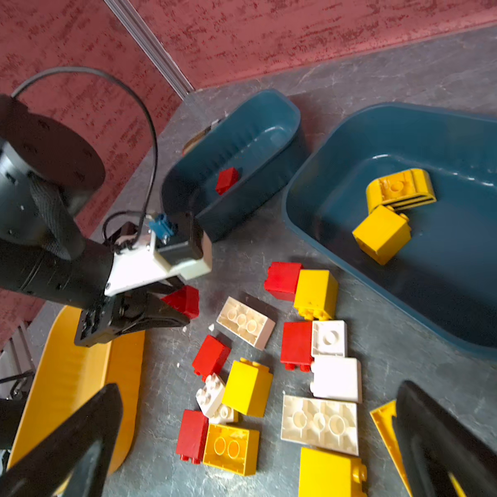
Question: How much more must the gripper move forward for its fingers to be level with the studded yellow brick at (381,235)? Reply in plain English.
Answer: Around 174 mm forward.

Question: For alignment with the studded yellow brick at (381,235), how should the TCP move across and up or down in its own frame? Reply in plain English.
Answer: Go 123 mm to the right and 27 mm down.

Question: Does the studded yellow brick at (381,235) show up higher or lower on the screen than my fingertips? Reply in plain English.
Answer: In the picture, the studded yellow brick at (381,235) appears higher than the fingertips.

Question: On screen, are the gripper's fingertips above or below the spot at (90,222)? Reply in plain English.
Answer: In the photo, the gripper's fingertips are below the spot at (90,222).

